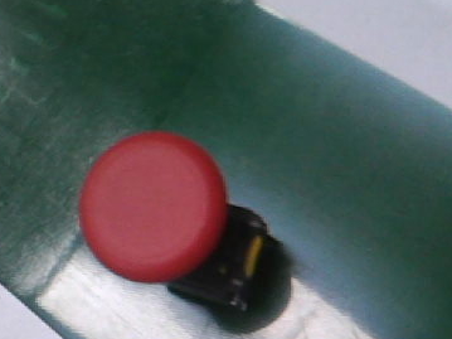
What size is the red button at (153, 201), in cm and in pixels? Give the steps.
Physical size ≈ 2.9 cm
Opposite edges: (153, 132), (153, 281)
Size in the image = 281 - 132 = 149 px
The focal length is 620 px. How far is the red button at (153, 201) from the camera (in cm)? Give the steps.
Distance from the camera = focal length · physical size / size in the image = 620 · 2.9 / 149 = 12.1 cm
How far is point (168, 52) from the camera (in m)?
0.24
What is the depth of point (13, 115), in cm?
25.2
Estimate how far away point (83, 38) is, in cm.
25.2
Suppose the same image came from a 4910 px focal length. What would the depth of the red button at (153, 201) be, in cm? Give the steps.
Distance from the camera = focal length · physical size / size in the image = 4910 · 2.9 / 149 = 95.6 cm
